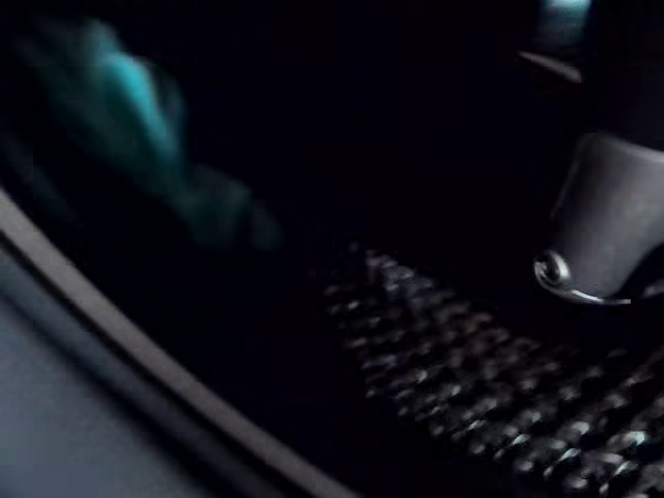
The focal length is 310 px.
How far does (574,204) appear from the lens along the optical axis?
4.4cm

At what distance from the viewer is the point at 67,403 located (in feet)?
0.150

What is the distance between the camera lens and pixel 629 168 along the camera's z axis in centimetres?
3.7

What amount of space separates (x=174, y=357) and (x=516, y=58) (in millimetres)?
107

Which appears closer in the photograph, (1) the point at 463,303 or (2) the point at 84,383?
(2) the point at 84,383

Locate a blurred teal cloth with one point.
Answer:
(135, 115)

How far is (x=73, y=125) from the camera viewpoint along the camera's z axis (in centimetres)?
6.6

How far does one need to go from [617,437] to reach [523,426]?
1.4 cm

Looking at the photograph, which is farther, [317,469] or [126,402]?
[317,469]

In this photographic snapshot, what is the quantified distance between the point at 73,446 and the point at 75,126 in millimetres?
61

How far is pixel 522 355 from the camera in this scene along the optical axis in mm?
63

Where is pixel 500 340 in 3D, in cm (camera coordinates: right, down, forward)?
(3.3, 1.7, 6.6)

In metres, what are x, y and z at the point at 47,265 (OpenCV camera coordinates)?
(-0.048, 0.001, 0.051)

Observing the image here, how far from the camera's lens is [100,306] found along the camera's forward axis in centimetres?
5.4

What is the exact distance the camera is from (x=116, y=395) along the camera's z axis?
0.162 feet

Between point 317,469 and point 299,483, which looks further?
point 317,469

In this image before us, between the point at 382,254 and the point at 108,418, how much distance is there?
2.44 inches

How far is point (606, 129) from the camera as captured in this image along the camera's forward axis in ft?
0.123
